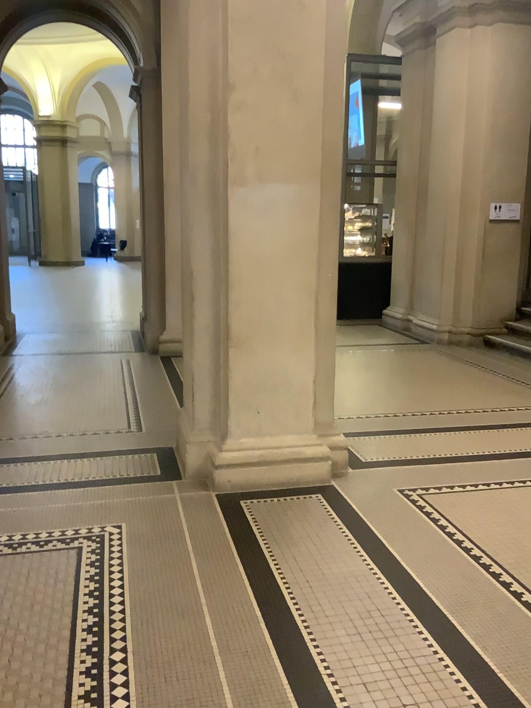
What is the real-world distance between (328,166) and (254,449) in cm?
173

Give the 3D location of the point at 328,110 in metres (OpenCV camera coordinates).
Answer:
(0.37, -1.41, 3.80)

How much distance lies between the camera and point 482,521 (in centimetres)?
345

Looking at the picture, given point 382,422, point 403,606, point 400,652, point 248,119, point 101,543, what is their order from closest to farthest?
point 400,652 < point 403,606 < point 101,543 < point 248,119 < point 382,422

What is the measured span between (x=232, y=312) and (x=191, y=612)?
167 centimetres

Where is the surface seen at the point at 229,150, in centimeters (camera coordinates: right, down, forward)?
(-20, -110, 357)

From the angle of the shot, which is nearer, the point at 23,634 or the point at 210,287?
the point at 23,634

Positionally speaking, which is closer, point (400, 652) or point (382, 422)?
point (400, 652)

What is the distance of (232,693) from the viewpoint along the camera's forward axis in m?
2.20

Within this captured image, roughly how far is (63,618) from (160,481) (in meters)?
1.42

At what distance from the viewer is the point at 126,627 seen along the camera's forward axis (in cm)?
253

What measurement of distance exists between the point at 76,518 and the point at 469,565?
1940 mm

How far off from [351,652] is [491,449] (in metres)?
2.47

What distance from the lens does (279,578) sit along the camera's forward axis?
2.91 meters

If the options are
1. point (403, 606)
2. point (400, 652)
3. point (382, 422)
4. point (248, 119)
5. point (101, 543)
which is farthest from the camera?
point (382, 422)

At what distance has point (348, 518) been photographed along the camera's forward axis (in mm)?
3507

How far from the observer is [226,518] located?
3.49 meters

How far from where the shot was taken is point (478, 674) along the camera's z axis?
2294 mm

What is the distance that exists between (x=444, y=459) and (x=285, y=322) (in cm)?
147

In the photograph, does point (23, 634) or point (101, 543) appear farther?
point (101, 543)

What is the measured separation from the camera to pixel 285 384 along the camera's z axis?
12.9ft

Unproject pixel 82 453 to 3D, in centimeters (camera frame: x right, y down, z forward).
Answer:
(-119, 65, 437)

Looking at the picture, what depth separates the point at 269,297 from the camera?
3766 mm
